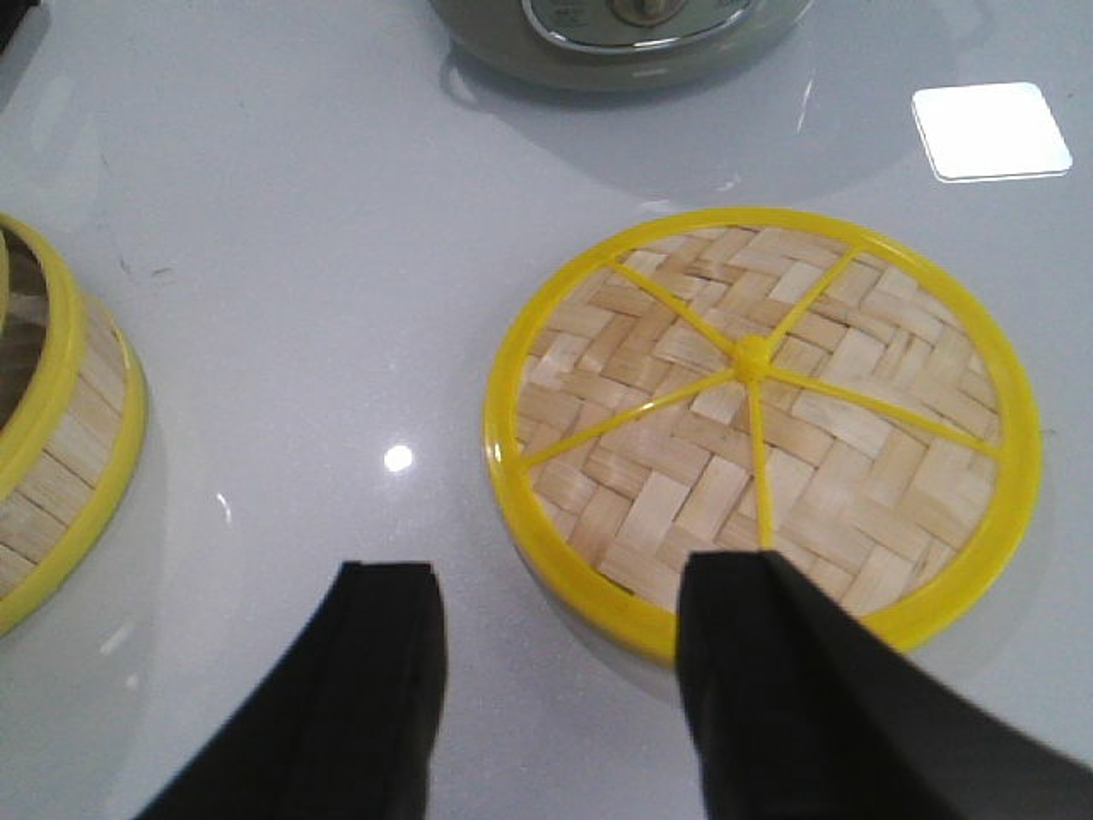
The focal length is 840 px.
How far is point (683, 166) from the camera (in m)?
0.46
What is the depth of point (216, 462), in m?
0.38
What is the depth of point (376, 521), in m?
0.35
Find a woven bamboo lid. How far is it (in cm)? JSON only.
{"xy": [738, 376], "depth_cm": 32.8}
